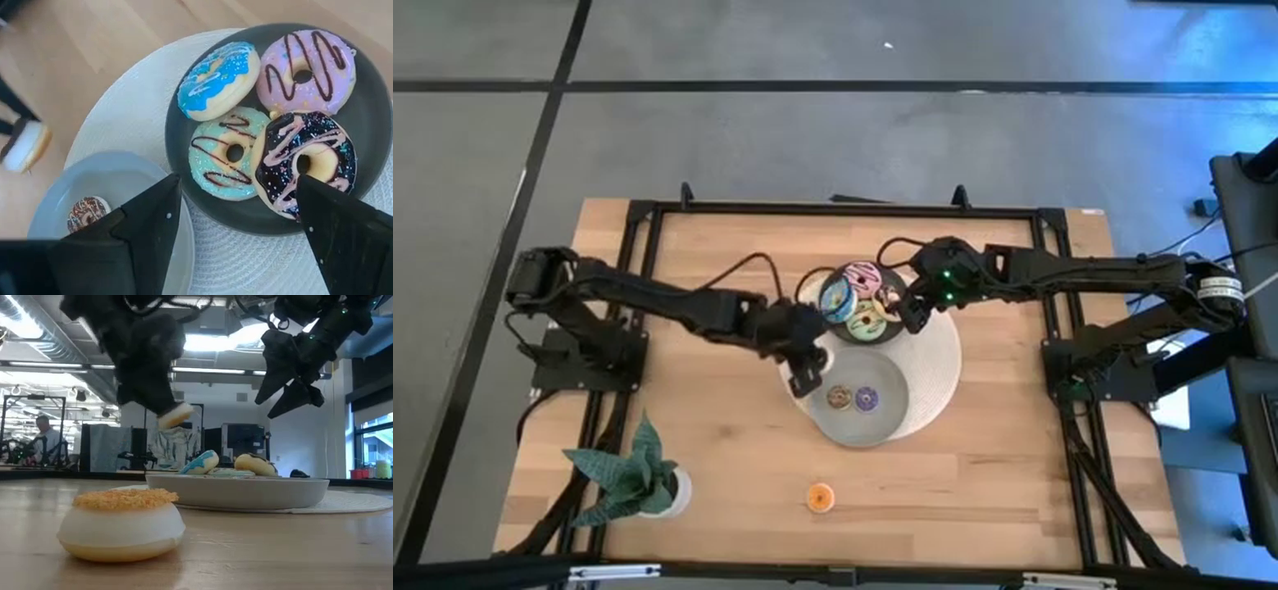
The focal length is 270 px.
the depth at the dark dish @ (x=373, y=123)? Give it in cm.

21.6 centimetres

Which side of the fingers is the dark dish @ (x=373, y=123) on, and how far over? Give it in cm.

11.6 centimetres right

